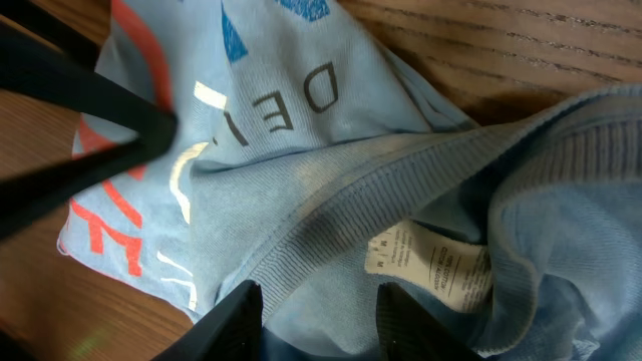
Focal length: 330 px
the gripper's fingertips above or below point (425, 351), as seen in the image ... above
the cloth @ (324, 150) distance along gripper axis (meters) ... 0.032
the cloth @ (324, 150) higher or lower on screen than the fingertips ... higher
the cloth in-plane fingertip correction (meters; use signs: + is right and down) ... 0.002, -0.034
